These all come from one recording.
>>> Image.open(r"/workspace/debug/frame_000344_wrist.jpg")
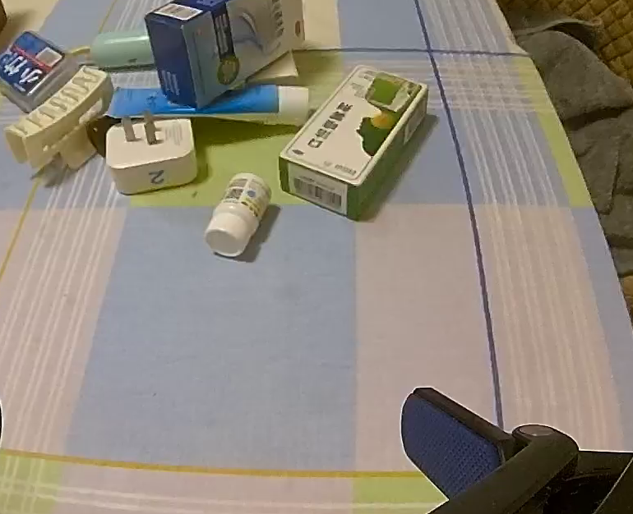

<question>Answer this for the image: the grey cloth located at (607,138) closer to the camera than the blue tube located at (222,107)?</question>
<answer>nope</answer>
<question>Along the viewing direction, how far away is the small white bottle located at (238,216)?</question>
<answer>It's roughly 35.9 centimetres from the lens.</answer>
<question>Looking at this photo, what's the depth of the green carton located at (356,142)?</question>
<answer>I'd estimate 38.8 centimetres.</answer>
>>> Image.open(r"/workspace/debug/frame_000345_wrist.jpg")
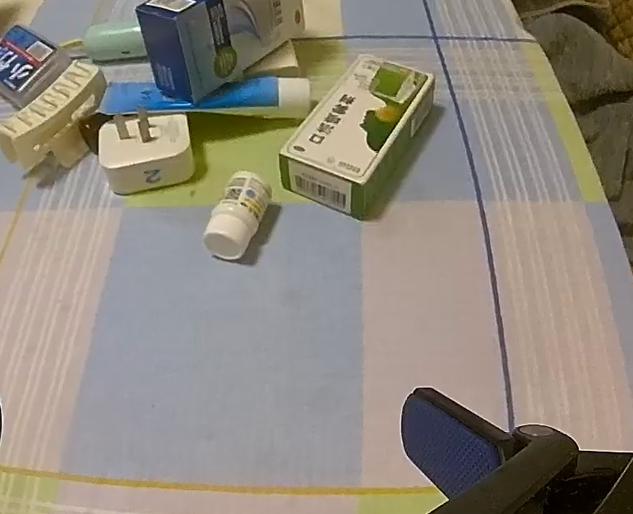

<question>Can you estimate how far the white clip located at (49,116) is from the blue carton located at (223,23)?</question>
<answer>approx 13.1 centimetres</answer>
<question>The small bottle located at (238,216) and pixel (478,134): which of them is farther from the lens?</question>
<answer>The farther one is pixel (478,134).</answer>
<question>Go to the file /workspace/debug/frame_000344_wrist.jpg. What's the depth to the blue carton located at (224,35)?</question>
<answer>39.4 centimetres.</answer>
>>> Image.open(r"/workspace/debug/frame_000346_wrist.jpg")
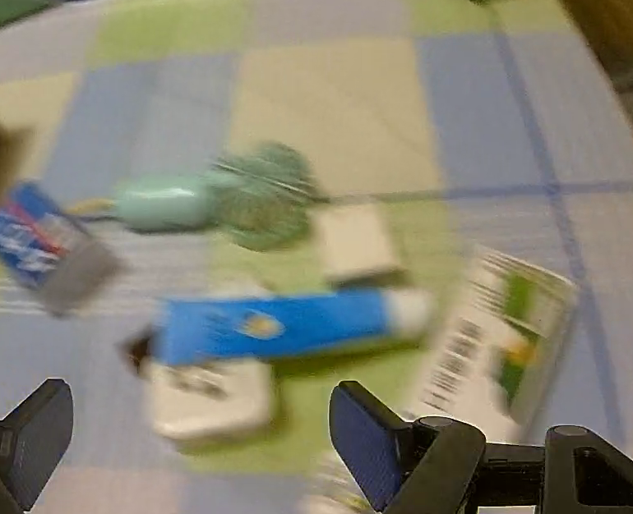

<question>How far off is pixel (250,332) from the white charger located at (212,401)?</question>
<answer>It comes to 4.2 centimetres.</answer>
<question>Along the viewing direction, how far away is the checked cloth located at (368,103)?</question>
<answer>The camera is 45.0 centimetres from the checked cloth located at (368,103).</answer>
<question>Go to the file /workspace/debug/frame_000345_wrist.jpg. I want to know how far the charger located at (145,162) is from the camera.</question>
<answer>It's about 37.0 centimetres away.</answer>
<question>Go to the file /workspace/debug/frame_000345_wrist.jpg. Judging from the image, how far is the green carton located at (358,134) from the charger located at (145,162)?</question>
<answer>It's about 13.4 centimetres.</answer>
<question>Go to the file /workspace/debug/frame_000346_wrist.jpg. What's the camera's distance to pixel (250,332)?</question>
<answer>Close to 31.5 centimetres.</answer>
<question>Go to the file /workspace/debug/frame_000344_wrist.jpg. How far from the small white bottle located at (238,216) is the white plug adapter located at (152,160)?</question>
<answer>Somewhere around 7.6 centimetres.</answer>
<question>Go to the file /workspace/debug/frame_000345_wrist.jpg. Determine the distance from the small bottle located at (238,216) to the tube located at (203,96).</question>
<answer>Roughly 10.0 centimetres.</answer>
